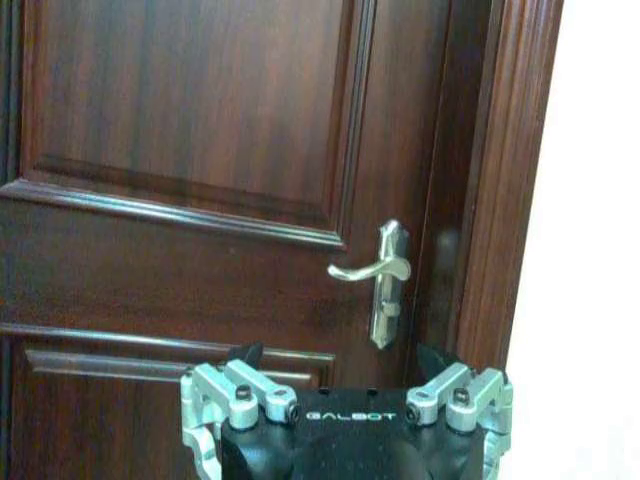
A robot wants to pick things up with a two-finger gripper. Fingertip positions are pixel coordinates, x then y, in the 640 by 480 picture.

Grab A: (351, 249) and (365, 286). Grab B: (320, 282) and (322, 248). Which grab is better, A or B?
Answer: A

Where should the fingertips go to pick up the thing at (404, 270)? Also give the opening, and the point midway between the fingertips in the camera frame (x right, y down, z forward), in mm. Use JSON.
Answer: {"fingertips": [[364, 282], [365, 249]], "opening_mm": 36, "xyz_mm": [54, 24, 460]}

